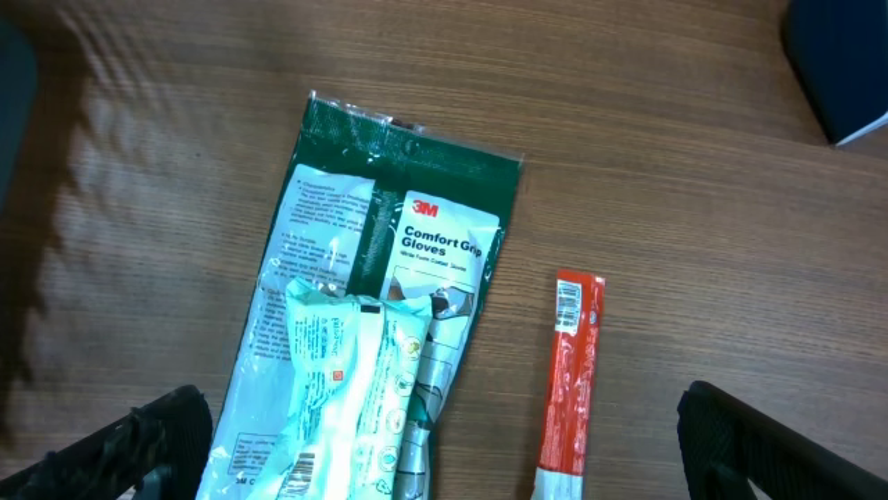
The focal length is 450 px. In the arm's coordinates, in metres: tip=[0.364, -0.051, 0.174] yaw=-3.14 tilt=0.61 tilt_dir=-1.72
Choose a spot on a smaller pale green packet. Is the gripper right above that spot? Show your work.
Smaller pale green packet: pixel (355, 334)
Spot straight below the gripper: (412, 353)
Error right in the image ≈ -0.030 m
Error up in the image ≈ 0.010 m
Image right, in the arm's axes = (cos(yaw), sin(yaw)) = (cos(-3.14), sin(-3.14)) = (-1.000, -0.002)
Image up, in the arm's axes = (-sin(yaw), cos(yaw)) = (0.002, -1.000)
Move = error right * image right + error up * image up = -0.030 * (-1.000, -0.002) + 0.010 * (0.002, -1.000) = (0.030, -0.010) m
New position = tip + move = (0.364, -0.051) + (0.030, -0.010) = (0.394, -0.061) m
Distance to move = sqrt(0.030^2 + (-0.010)^2) = 0.032 m
Lined up (within 0.02 m)? 0.032 >= 0.02, so no
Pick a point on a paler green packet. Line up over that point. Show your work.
Paler green packet: pixel (393, 215)
Spot straight below the gripper: (412, 353)
Error right in the image ≈ -0.012 m
Error up in the image ≈ 0.079 m
Image right, in the arm's axes = (cos(yaw), sin(yaw)) = (cos(-3.14), sin(-3.14)) = (-1.000, -0.002)
Image up, in the arm's axes = (-sin(yaw), cos(yaw)) = (0.002, -1.000)
Move = error right * image right + error up * image up = -0.012 * (-1.000, -0.002) + 0.079 * (0.002, -1.000) = (0.012, -0.079) m
New position = tip + move = (0.364, -0.051) + (0.012, -0.079) = (0.376, -0.130) m
Distance to move = sqrt(0.012^2 + (-0.079)^2) = 0.080 m
Already lined up (within 0.02 m)? 0.080 >= 0.02, so no
